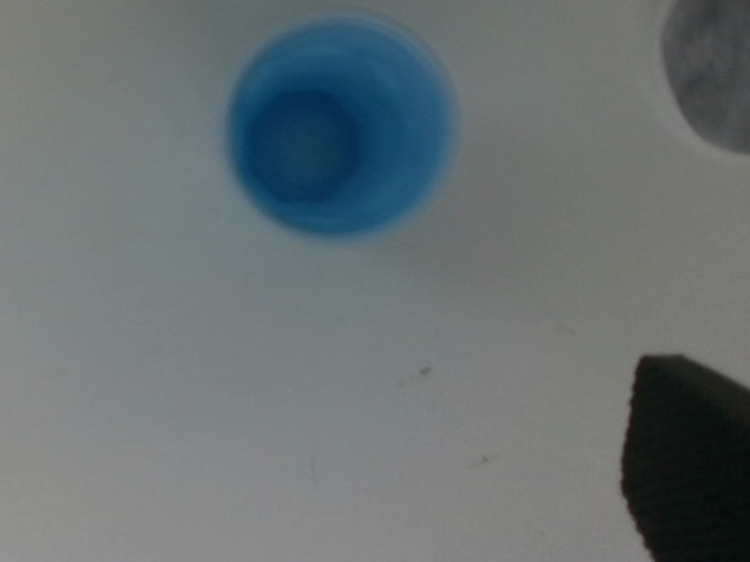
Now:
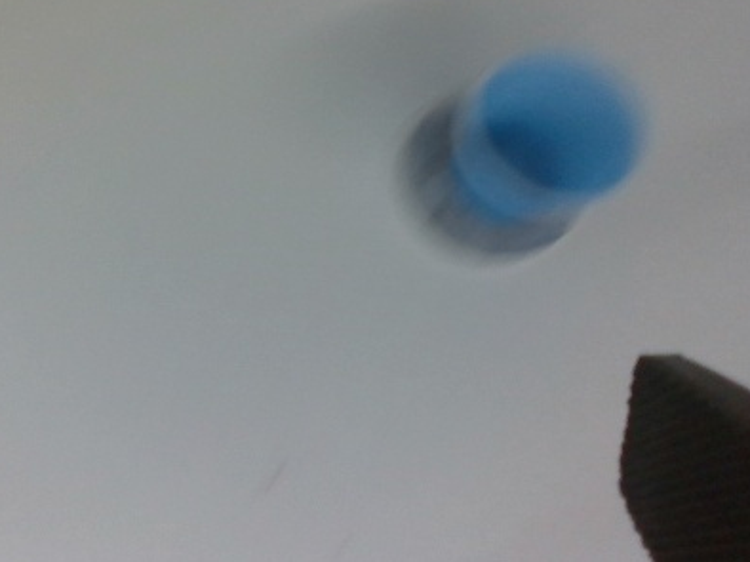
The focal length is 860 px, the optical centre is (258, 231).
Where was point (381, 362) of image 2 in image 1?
[551, 269]
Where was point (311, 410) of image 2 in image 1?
[460, 313]
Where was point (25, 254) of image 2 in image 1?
[136, 71]
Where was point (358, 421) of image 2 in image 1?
[513, 333]
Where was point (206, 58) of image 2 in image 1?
out of view
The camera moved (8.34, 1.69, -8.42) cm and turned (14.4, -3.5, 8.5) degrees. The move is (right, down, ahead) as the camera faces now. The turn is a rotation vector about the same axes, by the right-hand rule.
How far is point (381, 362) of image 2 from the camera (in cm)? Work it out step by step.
Same point in image 1: (551, 269)
Lens distortion: small
Without the rotation = (551, 269) rotated by (-14.4, 3.5, -8.5) degrees = (643, 444)
Parallax in x = 643 − 381 = 262 px
Pixels from centre = 643 − 258 = 385 px
Depth = (focal length × move right − pixels from centre × move ahead) / parallax = (860 × 8.34 − 385 × (-8.42)) / 262 = (7172.4 − (-3241.7)) / 262 = 10414.1 / 262 = 39.7 cm
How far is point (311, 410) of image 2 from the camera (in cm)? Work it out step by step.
Same point in image 1: (460, 313)
Lens distortion: small
Without the rotation = (460, 313) rotated by (-14.4, 3.5, -8.5) degrees = (556, 506)
Parallax in x = 556 − 311 = 245 px
Pixels from centre = 556 − 258 = 298 px
Depth = (focal length × move right − pixels from centre × move ahead) / parallax = (860 × 8.34 − 298 × (-8.42)) / 245 = (7172.4 − (-2509.16)) / 245 = 9681.56 / 245 = 39.5 cm
